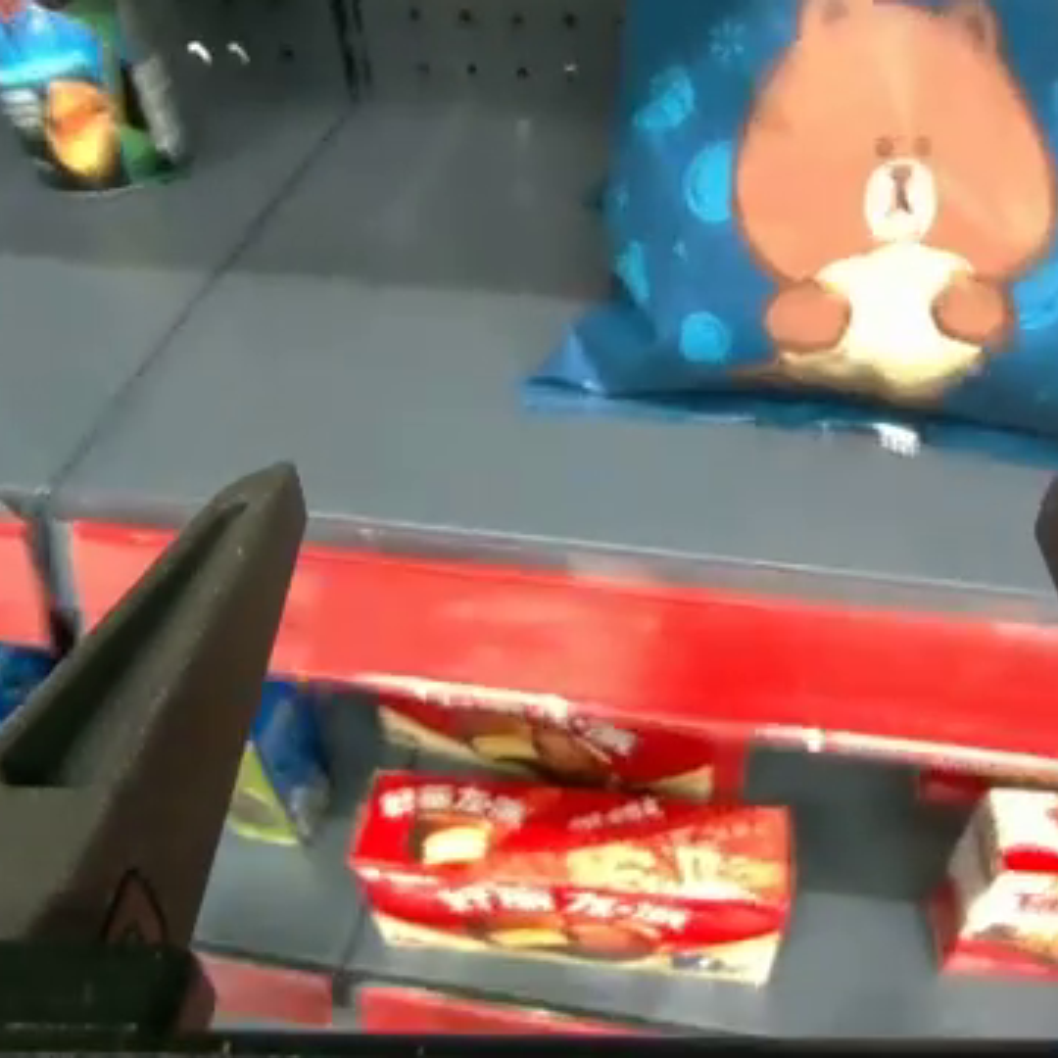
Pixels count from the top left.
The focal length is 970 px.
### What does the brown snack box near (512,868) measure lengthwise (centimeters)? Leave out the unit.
23.5

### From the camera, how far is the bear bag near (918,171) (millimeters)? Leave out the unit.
234

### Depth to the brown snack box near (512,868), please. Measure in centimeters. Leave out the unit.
51.4

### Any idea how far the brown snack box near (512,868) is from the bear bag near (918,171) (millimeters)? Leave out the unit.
409

